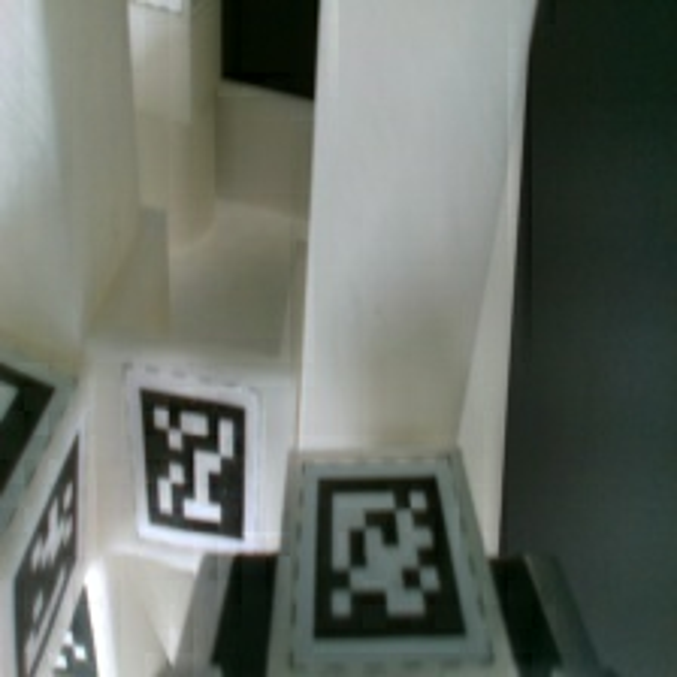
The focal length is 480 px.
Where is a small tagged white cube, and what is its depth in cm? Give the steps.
Location: (194, 442)
Opposite edges: (134, 460), (258, 460)
Apparent size = 258 - 134 = 124 px
Physical size ≈ 2.4 cm
Depth = focal length × physical size / apparent size = 480 × 2.4 / 124 = 9.3 cm
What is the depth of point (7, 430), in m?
0.074
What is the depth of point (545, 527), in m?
0.221
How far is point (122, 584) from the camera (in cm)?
10.2
